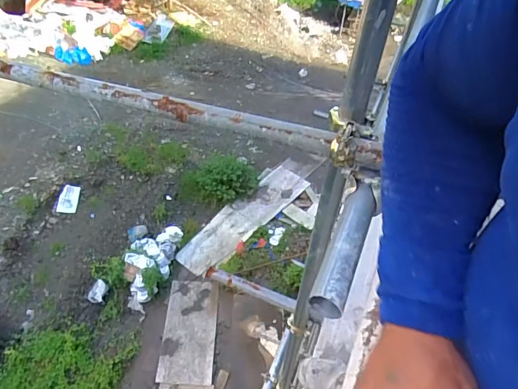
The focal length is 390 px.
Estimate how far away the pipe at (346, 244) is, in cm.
61.3
